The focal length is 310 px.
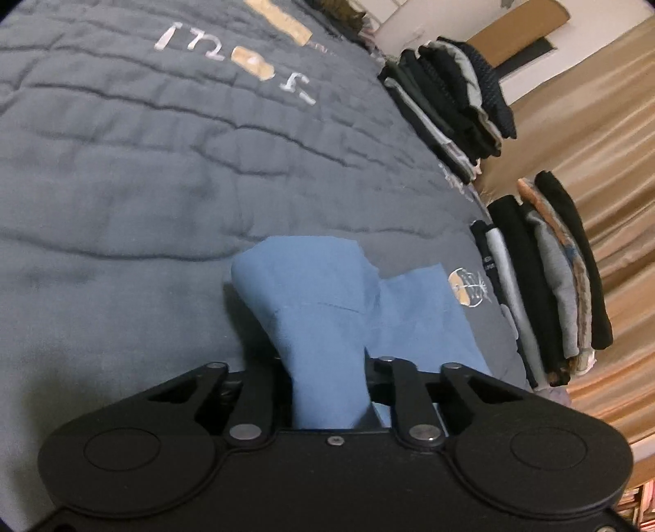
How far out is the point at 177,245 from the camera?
0.409 feet

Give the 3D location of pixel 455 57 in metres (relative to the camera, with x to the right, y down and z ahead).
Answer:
(0.312, -0.558, 0.612)

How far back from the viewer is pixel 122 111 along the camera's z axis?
0.127m

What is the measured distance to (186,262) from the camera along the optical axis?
125 mm

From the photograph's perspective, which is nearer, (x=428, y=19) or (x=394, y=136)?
(x=394, y=136)

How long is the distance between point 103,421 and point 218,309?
7.8 cm

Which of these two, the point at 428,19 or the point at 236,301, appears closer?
the point at 236,301

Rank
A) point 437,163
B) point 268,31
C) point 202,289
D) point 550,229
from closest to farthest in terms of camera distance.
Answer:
point 202,289, point 268,31, point 550,229, point 437,163

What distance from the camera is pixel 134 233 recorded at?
11.1cm

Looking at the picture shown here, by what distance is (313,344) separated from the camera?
0.330 feet

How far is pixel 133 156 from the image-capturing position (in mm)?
124

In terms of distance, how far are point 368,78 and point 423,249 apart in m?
0.558

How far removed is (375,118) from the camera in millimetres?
453

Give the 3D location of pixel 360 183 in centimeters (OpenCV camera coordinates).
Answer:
(2.5, -8.9, 30.1)

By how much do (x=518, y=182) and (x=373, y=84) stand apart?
1.409ft

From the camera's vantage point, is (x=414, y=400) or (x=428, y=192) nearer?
(x=414, y=400)

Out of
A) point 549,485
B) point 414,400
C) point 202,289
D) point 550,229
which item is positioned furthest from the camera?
point 550,229

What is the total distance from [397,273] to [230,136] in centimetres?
17.5

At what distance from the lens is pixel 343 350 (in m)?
0.103

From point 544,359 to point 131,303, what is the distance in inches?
21.24

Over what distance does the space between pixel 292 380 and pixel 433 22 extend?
206.7 centimetres

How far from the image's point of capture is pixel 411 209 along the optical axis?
36.0 centimetres

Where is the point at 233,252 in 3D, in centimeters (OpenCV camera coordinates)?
(-5.2, -1.0, 15.0)
